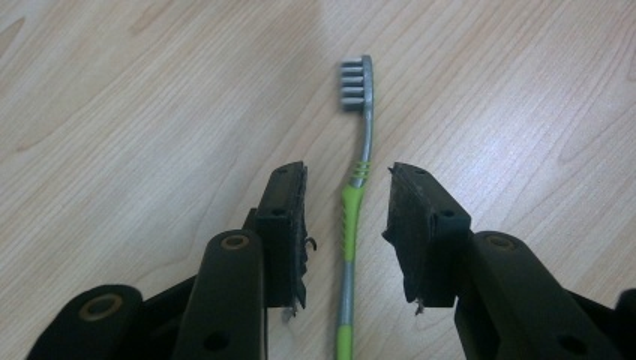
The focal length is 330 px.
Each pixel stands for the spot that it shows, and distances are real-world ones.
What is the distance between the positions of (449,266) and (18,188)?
8.69 inches

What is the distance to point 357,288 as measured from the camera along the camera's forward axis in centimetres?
17.0

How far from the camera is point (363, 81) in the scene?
0.17 m

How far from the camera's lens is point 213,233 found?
6.84 inches

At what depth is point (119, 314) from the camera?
0.182 ft

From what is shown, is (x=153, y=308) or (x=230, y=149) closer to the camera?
(x=153, y=308)

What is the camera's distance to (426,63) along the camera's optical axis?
0.18 metres

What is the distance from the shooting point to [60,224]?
176 mm

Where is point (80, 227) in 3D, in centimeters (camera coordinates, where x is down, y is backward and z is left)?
(2.6, -17.6, 12.9)

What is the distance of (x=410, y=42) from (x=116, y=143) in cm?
17.1

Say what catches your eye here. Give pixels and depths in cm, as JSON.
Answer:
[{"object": "toothbrush", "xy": [350, 224], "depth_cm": 16.2}]

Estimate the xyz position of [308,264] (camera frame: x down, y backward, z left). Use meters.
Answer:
(0.044, -0.171, 0.005)

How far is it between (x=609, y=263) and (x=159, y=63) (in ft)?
0.86

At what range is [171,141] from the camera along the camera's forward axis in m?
0.18

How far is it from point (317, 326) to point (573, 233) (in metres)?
0.14

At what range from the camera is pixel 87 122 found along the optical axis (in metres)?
0.18

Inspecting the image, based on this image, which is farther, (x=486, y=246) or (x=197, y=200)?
(x=197, y=200)
